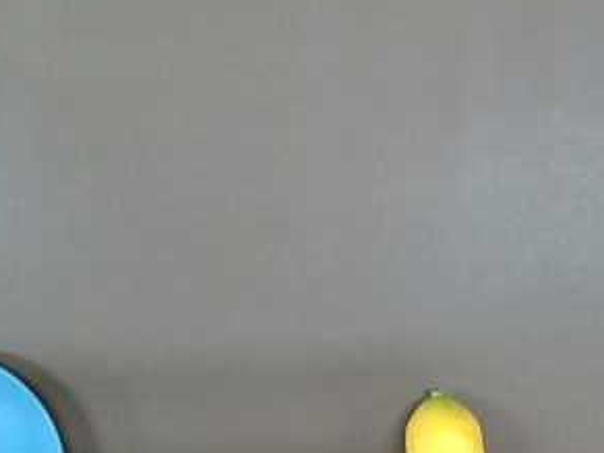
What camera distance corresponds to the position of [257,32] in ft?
2.18

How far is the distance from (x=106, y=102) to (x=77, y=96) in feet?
0.08

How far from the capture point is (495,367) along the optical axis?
613 mm

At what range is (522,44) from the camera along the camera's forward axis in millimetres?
624

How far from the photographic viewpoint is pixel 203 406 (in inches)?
25.80

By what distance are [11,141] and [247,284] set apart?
22.1cm

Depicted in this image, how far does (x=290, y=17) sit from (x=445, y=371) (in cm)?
30.4

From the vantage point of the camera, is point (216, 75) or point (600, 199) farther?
point (216, 75)

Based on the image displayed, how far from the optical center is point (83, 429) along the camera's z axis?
67.2cm

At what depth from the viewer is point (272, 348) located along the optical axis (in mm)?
648

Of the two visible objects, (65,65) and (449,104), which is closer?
(449,104)

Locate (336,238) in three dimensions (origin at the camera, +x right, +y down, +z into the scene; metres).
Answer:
(0.028, 0.010, 0.643)

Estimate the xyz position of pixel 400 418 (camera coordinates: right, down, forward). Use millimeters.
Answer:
(77, 153, 625)

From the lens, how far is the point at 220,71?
0.67 meters

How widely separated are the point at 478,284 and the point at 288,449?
0.664 feet

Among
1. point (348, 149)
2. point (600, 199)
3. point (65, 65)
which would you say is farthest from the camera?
point (65, 65)

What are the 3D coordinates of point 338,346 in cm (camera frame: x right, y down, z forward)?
(2.9, 9.6, 63.8)

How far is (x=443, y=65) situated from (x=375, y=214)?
0.421ft

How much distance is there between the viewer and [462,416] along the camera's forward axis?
574 mm

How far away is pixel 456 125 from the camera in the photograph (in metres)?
0.63

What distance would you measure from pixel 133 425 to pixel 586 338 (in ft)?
1.22

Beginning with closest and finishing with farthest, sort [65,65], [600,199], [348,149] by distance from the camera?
[600,199] → [348,149] → [65,65]
